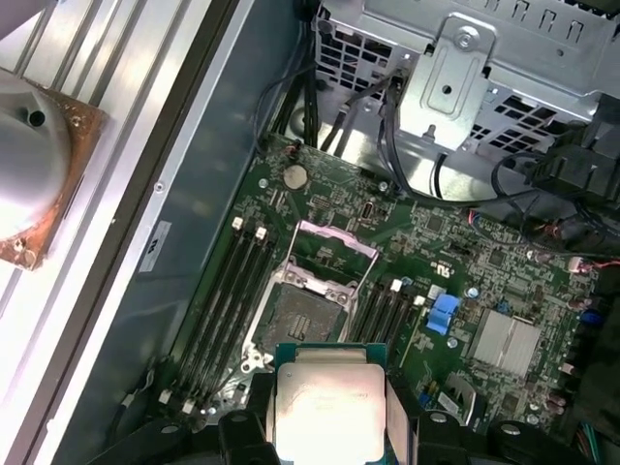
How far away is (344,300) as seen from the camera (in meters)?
0.31

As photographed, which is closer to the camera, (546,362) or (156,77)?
(546,362)

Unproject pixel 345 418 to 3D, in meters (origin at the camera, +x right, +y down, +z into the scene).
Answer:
(0.015, 0.071, 0.148)

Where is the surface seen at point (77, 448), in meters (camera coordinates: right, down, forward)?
(-0.135, 0.124, 0.223)

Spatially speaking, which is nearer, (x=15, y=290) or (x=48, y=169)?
(x=48, y=169)

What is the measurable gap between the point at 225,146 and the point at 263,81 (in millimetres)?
65

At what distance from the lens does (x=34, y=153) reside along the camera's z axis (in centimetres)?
30.2

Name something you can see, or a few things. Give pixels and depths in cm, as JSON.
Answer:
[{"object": "motherboard", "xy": [465, 252], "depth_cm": 31.2}, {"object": "cpu", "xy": [329, 401], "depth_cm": 14.9}]

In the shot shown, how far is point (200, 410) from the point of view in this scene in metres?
0.30

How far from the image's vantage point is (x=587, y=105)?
246 mm

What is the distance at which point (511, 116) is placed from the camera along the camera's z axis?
27.7cm

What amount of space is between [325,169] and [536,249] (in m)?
0.19

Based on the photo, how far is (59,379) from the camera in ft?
0.55

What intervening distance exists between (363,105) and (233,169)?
0.13 m

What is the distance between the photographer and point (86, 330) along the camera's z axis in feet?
0.55

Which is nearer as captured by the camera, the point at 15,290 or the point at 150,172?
the point at 150,172

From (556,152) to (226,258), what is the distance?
25.4 centimetres

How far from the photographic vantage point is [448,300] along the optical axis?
12.20 inches
